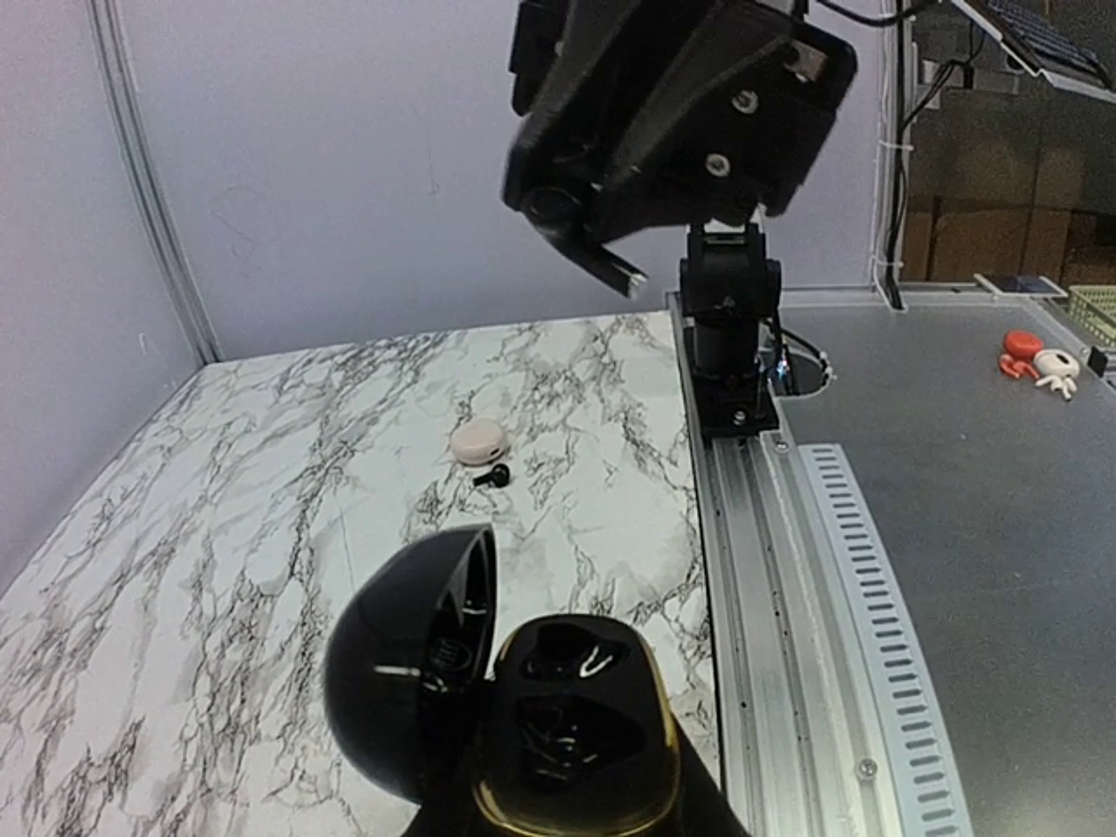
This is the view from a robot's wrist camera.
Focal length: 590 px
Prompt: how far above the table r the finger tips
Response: 206 mm

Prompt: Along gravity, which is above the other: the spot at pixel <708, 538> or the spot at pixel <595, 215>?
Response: The spot at pixel <595, 215>

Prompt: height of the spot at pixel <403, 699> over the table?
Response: 240 mm

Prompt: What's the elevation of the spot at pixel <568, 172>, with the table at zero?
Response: 281 mm

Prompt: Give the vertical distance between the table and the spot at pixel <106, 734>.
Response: 0 mm

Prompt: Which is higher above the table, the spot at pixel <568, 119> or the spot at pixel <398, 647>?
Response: The spot at pixel <568, 119>

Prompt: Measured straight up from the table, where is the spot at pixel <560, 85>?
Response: 299 mm

